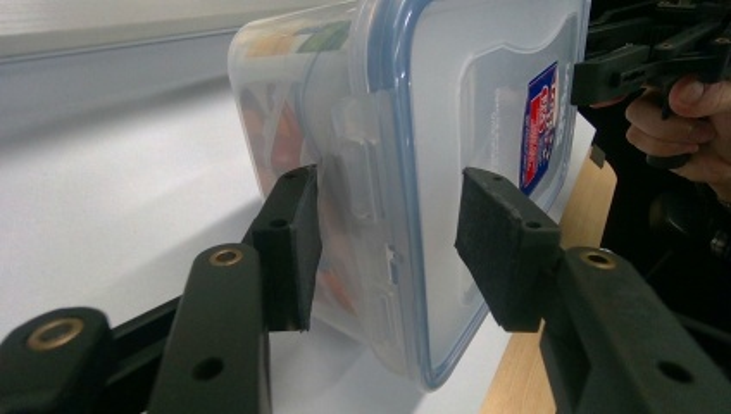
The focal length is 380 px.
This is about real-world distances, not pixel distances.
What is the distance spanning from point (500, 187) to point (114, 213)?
14.3 cm

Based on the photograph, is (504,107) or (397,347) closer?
(397,347)

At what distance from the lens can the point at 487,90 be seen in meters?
0.140

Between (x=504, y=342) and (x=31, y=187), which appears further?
(x=504, y=342)

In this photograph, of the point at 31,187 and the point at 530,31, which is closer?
the point at 31,187

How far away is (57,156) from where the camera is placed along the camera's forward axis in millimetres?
147

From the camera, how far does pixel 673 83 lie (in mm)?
210

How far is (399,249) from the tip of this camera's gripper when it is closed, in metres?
0.011

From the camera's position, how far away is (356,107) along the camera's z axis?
0.098 metres

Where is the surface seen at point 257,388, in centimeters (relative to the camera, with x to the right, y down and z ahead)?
(-1.4, 2.4, 4.8)

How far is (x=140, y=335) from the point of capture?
2.73 inches

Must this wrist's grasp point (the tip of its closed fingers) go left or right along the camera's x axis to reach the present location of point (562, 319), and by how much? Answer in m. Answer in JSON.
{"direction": "right", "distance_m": 0.029}

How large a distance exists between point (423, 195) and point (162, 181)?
120mm

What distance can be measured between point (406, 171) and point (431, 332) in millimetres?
61

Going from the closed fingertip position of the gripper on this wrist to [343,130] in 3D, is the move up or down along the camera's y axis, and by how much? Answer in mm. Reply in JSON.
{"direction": "up", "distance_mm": 23}

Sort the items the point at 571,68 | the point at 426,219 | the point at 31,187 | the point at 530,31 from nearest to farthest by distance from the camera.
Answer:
the point at 426,219
the point at 31,187
the point at 530,31
the point at 571,68

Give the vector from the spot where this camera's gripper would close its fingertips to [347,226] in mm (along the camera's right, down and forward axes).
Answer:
(-16, 4, 9)

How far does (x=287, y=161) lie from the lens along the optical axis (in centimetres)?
13.8

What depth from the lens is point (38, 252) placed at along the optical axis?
0.128 meters

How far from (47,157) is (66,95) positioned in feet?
0.111

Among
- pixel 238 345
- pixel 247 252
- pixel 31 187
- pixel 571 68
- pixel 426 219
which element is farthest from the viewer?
pixel 571 68

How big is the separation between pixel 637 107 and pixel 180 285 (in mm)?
302

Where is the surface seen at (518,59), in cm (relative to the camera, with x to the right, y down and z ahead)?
(6.6, -6.4, 16.1)

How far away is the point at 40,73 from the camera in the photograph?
16.1 cm

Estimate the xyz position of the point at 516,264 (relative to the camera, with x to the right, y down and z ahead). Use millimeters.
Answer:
(33, 13, 82)

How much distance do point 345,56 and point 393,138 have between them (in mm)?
25

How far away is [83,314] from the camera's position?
6.1 cm
